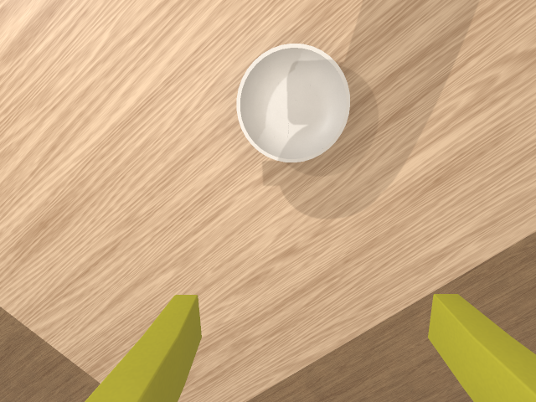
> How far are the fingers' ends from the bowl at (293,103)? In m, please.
0.210 metres.
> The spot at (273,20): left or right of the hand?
Left.
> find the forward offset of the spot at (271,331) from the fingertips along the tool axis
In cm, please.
22.0 centimetres.
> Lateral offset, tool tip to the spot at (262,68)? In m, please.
Left by 0.024 metres.
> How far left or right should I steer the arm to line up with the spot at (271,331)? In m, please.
Left by 0.016 metres.
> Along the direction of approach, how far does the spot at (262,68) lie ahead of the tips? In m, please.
0.186 metres.
